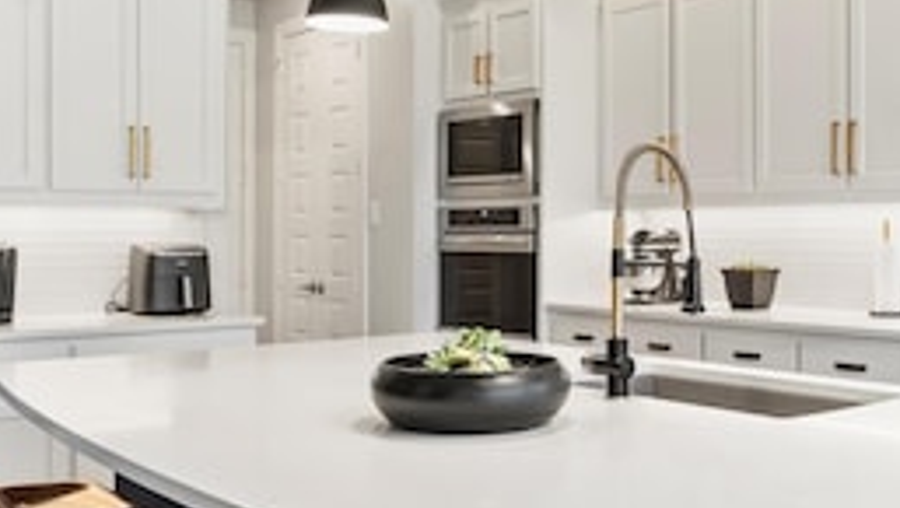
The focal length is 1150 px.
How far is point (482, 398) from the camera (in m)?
1.89
